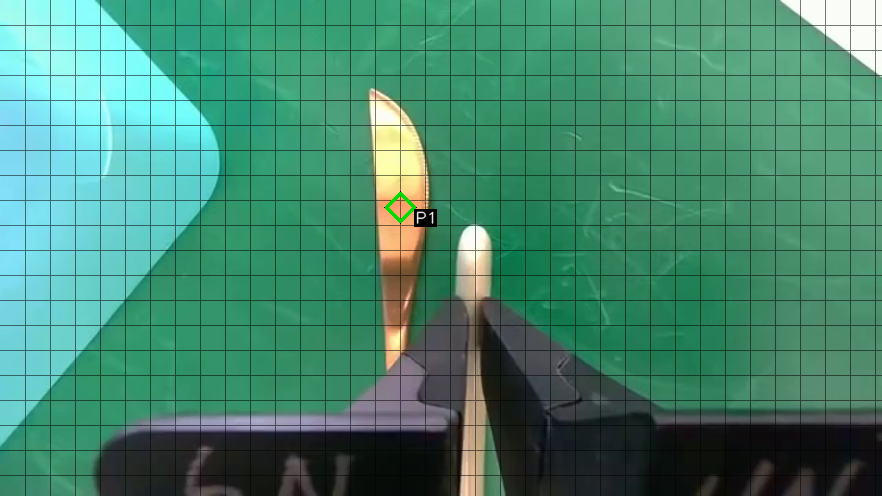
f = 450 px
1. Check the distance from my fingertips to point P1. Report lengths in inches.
1.4 inches
